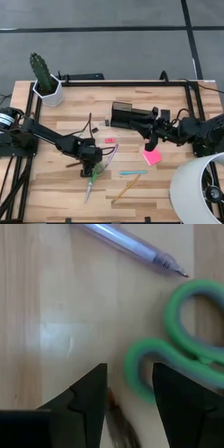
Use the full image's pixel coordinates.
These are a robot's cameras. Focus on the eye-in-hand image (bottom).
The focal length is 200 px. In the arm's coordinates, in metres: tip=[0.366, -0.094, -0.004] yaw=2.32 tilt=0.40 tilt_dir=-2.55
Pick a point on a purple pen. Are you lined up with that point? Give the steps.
Purple pen: pixel (124, 242)
Where the gripper would land: (131, 373)
Error right in the picture ≈ -0.004 m
Error up in the picture ≈ 0.071 m
Picture right, in the arm's axes = (cos(yaw), sin(yaw)) = (cos(2.32), sin(2.32)) = (-0.681, 0.732)
Picture up, in the arm's axes = (-sin(yaw), cos(yaw)) = (-0.732, -0.681)
Move = error right × picture right + error up × picture up = -0.004 × (-0.681, 0.732) + 0.071 × (-0.732, -0.681) = (-0.049, -0.051) m
New position = tip + move = (0.366, -0.094) + (-0.049, -0.051) = (0.317, -0.145) m
Distance to move = √((-0.049)² + (-0.051)²) = 0.071 m
Lined up (within 0.02 m)? 0.071 ≥ 0.02, so no
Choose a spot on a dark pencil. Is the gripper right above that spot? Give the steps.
Dark pencil: pixel (118, 417)
Where the gripper would land: (131, 373)
Error right in the picture ≈ -0.007 m
Error up in the picture ≈ -0.025 m
Picture right, in the arm's axes = (cos(yaw), sin(yaw)) = (cos(2.32), sin(2.32)) = (-0.681, 0.732)
Picture up, in the arm's axes = (-sin(yaw), cos(yaw)) = (-0.732, -0.681)
Move = error right × picture right + error up × picture up = -0.007 × (-0.681, 0.732) + (-0.025) × (-0.732, -0.681) = (0.023, 0.012) m
New position = tip + move = (0.366, -0.094) + (0.023, 0.012) = (0.389, -0.082) m
Distance to move = √(0.023² + 0.012²) = 0.026 m
Lined up (within 0.02 m)? 0.026 ≥ 0.02, so no
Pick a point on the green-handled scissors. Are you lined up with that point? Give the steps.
Green-handled scissors: pixel (205, 348)
Where the gripper would land: (131, 373)
Error right in the picture ≈ 0.040 m
Error up in the picture ≈ 0.013 m
Picture right, in the arm's axes = (cos(yaw), sin(yaw)) = (cos(2.32), sin(2.32)) = (-0.681, 0.732)
Picture up, in the arm's axes = (-sin(yaw), cos(yaw)) = (-0.732, -0.681)
Move = error right × picture right + error up × picture up = 0.040 × (-0.681, 0.732) + 0.013 × (-0.732, -0.681) = (-0.037, 0.020) m
New position = tip + move = (0.366, -0.094) + (-0.037, 0.020) = (0.329, -0.074) m
Distance to move = √((-0.037)² + 0.020²) = 0.042 m
Lined up (within 0.02 m)? 0.042 ≥ 0.02, so no
